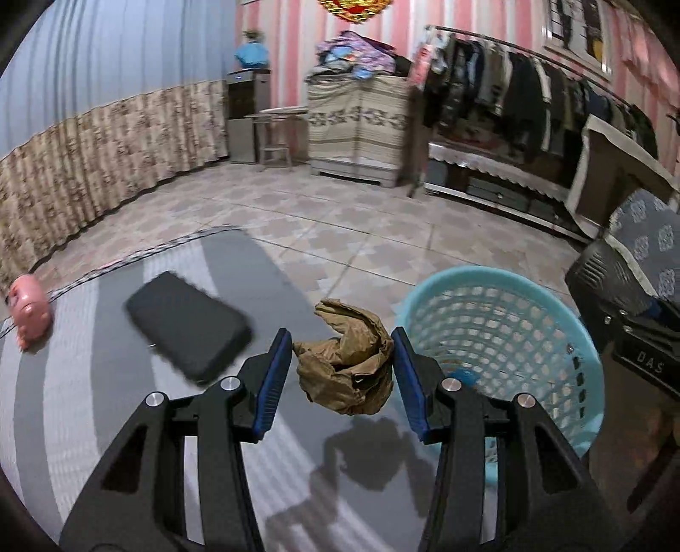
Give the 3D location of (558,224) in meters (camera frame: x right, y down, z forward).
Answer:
(1.714, -0.358, 1.508)

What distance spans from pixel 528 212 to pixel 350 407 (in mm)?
2136

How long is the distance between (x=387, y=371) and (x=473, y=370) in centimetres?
34.0

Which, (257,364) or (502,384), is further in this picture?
(502,384)

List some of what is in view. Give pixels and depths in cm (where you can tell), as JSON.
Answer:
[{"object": "black case", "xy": [187, 325], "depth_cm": 21.1}, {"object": "striped mat", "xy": [63, 416]}, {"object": "crumpled brown paper wad", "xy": [346, 363], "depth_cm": 9.5}, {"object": "teal basket", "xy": [501, 339], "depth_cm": 31.3}]

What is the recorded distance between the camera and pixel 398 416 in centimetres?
17.0

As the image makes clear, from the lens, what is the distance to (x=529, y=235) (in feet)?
4.94

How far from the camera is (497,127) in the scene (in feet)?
5.14

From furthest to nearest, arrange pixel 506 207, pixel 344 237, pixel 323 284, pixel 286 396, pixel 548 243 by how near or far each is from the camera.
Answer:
pixel 506 207 → pixel 548 243 → pixel 344 237 → pixel 323 284 → pixel 286 396

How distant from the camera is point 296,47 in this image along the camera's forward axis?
1.86m

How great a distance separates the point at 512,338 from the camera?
300 mm

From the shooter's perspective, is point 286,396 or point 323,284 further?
point 323,284

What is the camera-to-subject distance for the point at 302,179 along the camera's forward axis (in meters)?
2.03

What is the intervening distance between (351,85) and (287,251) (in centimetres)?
132.2

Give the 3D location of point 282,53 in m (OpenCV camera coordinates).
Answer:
(-0.576, -2.190, 1.939)

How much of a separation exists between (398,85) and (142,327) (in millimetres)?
1917

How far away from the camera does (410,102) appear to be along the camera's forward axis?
1.57 meters

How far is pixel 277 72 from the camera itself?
2.09 metres
